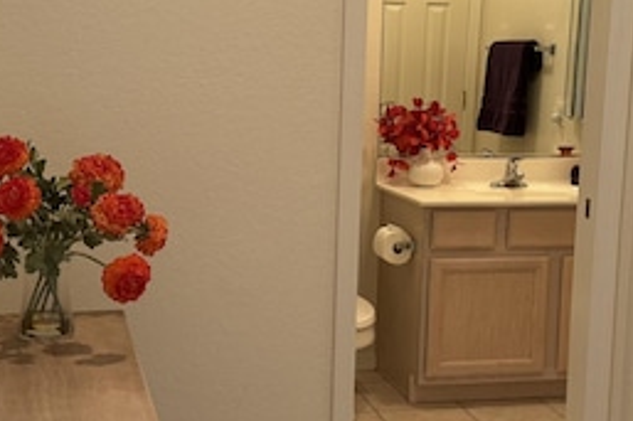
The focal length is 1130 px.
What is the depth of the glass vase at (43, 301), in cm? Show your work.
Edges: (48, 272), (48, 338)
Real span ≈ 14.0 cm
Span in pixels = 338 - 272 = 66 px
Distance = focal length · real span / span in pixels = 1130 · 14.0 / 66 = 239.7 cm
